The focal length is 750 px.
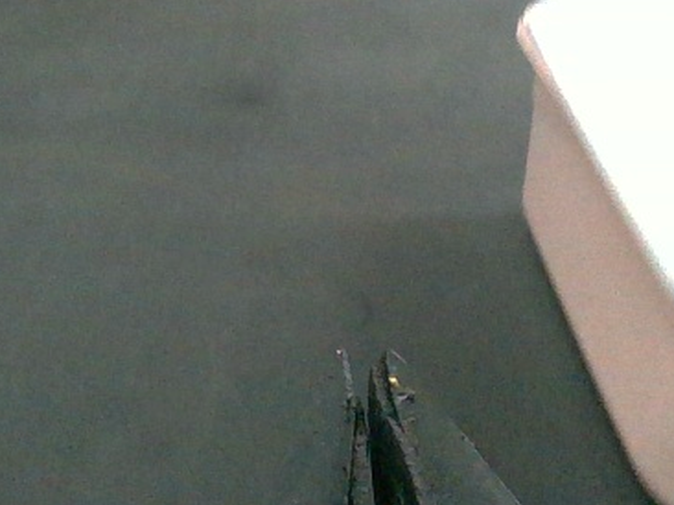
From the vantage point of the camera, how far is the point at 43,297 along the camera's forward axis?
44.2 centimetres

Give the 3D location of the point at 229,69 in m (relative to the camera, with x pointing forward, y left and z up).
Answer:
(0.772, 0.114, 0.194)

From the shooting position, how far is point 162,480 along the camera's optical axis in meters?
0.341

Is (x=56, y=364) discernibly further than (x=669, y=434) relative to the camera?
Yes

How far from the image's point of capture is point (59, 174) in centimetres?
57.0

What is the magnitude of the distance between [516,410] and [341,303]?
12.0cm

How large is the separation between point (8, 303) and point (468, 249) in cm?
29.3

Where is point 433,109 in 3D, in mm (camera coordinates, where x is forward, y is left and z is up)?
(702, -90, 135)

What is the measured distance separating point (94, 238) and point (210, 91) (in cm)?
26.8

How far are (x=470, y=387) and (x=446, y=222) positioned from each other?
16.2 cm

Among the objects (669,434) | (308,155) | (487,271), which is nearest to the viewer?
(669,434)

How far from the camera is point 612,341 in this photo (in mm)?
354

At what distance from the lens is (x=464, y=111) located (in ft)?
2.296

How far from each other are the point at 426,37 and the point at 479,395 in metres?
0.585

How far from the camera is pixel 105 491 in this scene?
1.099 ft

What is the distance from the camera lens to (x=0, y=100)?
0.684 meters

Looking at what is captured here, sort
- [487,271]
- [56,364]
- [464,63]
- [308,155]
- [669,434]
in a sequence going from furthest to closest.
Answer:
1. [464,63]
2. [308,155]
3. [487,271]
4. [56,364]
5. [669,434]

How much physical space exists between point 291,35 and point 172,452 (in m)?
0.620

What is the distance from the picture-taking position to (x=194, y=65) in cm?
77.4

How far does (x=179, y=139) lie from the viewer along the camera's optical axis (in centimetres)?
62.8

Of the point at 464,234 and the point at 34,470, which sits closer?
the point at 34,470

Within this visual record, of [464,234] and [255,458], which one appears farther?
[464,234]

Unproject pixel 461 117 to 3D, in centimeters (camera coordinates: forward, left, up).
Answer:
(69.1, -11.4, 12.6)
